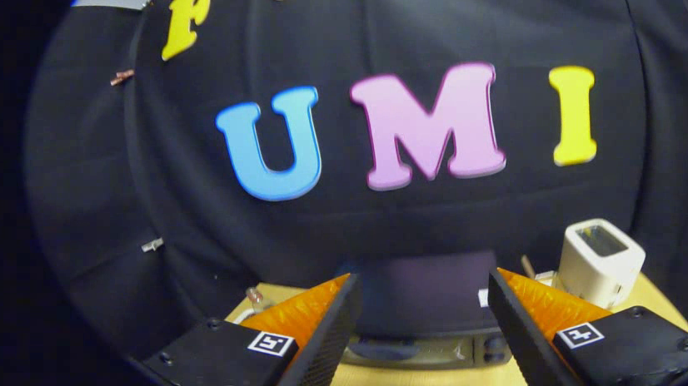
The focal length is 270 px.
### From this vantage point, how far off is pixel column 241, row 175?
approximately 0.817m

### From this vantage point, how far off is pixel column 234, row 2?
approximately 0.647m

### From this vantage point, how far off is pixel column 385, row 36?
approximately 0.592m

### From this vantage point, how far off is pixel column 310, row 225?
approximately 0.814m

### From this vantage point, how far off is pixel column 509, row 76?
approximately 0.544m

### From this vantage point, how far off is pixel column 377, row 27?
approximately 0.589m

